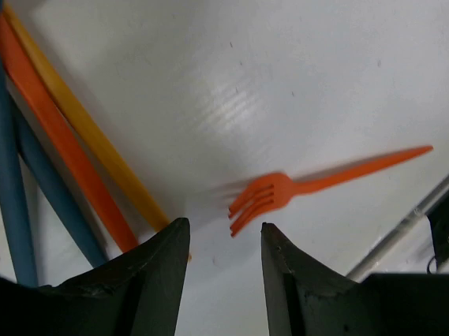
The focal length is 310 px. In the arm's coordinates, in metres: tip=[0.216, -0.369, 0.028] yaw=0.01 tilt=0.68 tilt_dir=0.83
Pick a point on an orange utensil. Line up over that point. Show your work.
Orange utensil: pixel (17, 65)
Spot straight below the gripper: (210, 213)
Error right in the image ≈ -0.068 m
Error up in the image ≈ 0.073 m
Image right, in the arm's axes = (cos(yaw), sin(yaw)) = (cos(0.01), sin(0.01)) = (1.000, 0.010)
Image up, in the arm's axes = (-sin(yaw), cos(yaw)) = (-0.010, 1.000)
Move = error right × image right + error up × image up = -0.068 × (1.000, 0.010) + 0.073 × (-0.010, 1.000) = (-0.069, 0.072) m
Goal = tip + move = (0.216, -0.369) + (-0.069, 0.072) = (0.147, -0.297) m
Length of the move = √((-0.069)² + 0.072²) = 0.100 m
Lined up before moving (within 0.02 m)? 0.100 ≥ 0.02, so no
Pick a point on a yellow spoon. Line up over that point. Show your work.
Yellow spoon: pixel (91, 134)
Spot straight below the gripper: (210, 213)
Error right in the image ≈ -0.051 m
Error up in the image ≈ 0.048 m
Image right, in the arm's axes = (cos(yaw), sin(yaw)) = (cos(0.01), sin(0.01)) = (1.000, 0.010)
Image up, in the arm's axes = (-sin(yaw), cos(yaw)) = (-0.010, 1.000)
Move = error right × image right + error up × image up = -0.051 × (1.000, 0.010) + 0.048 × (-0.010, 1.000) = (-0.051, 0.047) m
Goal = tip + move = (0.216, -0.369) + (-0.051, 0.047) = (0.165, -0.322) m
Length of the move = √((-0.051)² + 0.047²) = 0.069 m
Lined up before moving (within 0.02 m)? 0.069 ≥ 0.02, so no
